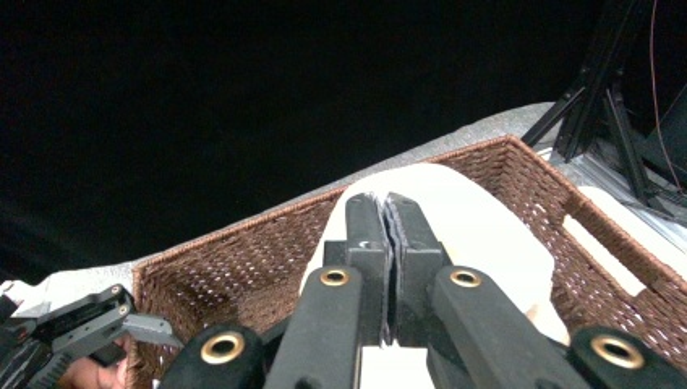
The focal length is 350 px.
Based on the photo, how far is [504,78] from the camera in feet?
3.719

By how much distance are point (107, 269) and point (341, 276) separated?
1234 mm

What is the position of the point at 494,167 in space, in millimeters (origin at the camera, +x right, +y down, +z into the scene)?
(165, -29, 381)

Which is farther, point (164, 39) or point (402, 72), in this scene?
point (402, 72)

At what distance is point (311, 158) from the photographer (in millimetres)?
1092

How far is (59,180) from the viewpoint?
2.817 ft

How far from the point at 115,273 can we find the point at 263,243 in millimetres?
935

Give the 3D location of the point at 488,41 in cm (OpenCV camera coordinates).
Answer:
(42.2, -44.4, 101.6)

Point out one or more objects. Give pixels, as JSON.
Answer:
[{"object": "cloth", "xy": [486, 235]}]

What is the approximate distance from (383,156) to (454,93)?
0.300 metres

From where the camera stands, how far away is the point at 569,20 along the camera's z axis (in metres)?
1.051

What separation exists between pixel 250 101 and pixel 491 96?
788 mm

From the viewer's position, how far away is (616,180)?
1225 millimetres

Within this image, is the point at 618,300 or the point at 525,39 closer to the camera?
the point at 618,300

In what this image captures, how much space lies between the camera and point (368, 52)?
0.916 metres

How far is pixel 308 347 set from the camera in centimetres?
5.0

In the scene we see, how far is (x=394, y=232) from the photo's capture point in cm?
8.5

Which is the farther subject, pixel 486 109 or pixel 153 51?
pixel 486 109
